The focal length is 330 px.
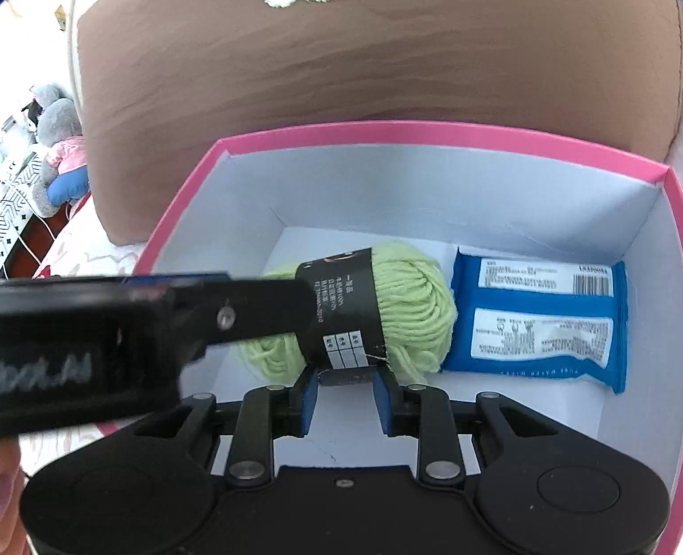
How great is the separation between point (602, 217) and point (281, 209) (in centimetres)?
24.2

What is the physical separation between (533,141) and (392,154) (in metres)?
0.081

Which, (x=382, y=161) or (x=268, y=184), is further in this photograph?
(x=268, y=184)

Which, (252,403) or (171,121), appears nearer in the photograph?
(252,403)

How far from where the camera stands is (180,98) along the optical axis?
22.2 centimetres

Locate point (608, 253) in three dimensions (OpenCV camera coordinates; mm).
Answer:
(173, -19, 164)

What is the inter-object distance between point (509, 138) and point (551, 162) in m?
0.026

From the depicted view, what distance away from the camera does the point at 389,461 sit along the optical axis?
174mm

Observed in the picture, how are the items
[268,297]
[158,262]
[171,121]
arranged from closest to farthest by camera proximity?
[268,297]
[158,262]
[171,121]

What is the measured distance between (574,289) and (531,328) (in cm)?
3.7

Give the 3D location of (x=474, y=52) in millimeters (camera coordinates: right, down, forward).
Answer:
(68, -119, 133)

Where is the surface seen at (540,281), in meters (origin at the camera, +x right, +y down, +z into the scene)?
(0.118, 0.000, 0.172)

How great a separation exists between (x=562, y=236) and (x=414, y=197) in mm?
101

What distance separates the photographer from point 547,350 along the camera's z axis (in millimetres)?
157

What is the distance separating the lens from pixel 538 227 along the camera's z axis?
18.1 cm

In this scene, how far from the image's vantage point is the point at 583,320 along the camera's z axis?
151 mm

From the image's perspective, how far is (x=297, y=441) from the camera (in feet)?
0.651

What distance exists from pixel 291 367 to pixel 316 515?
0.389 ft

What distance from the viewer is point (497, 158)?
0.155 m

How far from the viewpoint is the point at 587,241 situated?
0.168 meters

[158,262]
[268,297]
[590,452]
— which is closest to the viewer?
[590,452]

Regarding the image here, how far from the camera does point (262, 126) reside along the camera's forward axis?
8.48 inches

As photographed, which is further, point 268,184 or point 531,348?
point 268,184
